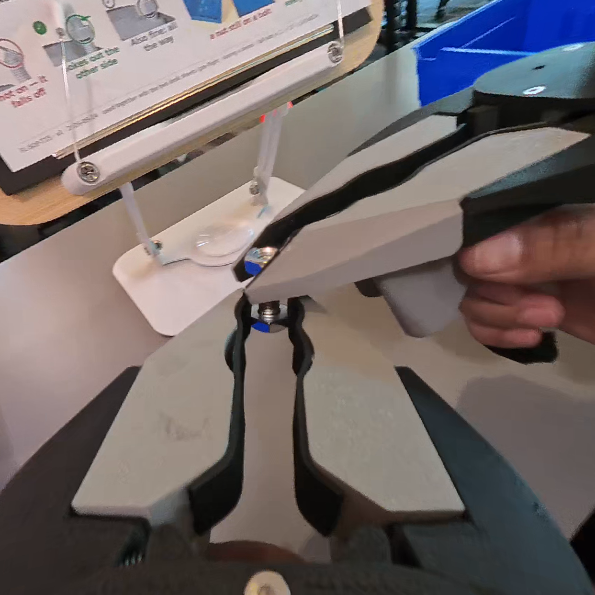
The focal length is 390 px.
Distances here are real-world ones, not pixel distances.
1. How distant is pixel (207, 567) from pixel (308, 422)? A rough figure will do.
3 cm.
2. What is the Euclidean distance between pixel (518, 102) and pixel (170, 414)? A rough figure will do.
15 cm.
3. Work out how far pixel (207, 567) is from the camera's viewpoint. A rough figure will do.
5 cm.
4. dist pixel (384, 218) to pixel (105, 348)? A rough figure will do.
30 cm.
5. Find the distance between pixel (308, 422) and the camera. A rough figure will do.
8 cm.
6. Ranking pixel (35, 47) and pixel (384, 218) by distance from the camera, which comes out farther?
Pixel (35, 47).
